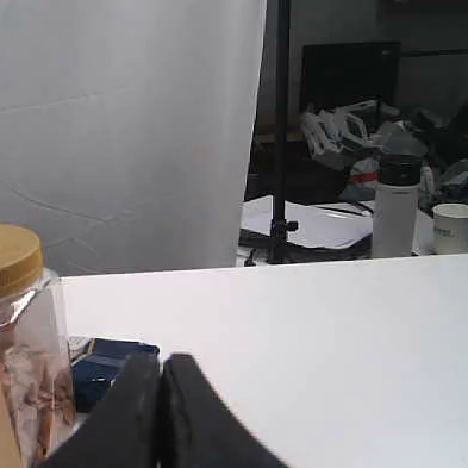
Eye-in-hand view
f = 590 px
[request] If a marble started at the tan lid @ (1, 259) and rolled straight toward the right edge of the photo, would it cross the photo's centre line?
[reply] yes
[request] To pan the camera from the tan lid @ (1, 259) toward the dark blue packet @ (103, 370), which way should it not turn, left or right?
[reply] left
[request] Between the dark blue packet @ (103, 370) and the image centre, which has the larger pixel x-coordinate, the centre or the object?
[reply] the centre
